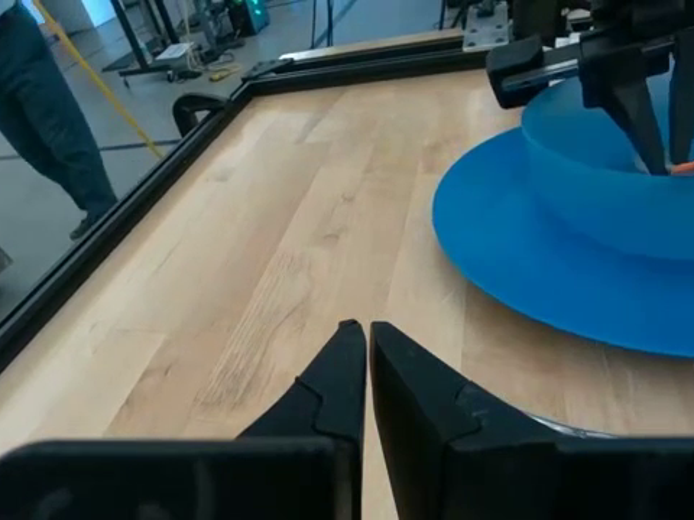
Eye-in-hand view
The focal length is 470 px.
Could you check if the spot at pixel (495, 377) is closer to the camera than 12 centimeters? No.
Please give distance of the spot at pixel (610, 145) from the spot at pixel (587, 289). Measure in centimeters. 12.5 centimeters.
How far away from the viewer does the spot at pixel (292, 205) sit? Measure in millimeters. 404 millimeters.
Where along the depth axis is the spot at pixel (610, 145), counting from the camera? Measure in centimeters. 32.3 centimeters.
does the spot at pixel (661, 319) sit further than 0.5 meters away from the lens No.
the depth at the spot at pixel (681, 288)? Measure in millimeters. 245 millimeters.
